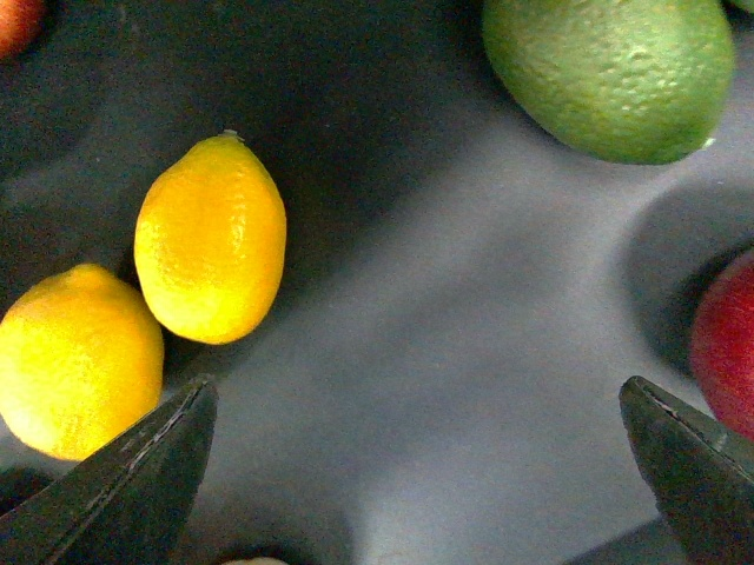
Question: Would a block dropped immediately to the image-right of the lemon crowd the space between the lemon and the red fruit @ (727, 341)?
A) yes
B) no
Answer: A)

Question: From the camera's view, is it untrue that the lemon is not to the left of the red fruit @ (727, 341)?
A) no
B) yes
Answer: B)

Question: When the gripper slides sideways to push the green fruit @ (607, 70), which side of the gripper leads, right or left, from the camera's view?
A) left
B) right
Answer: B)

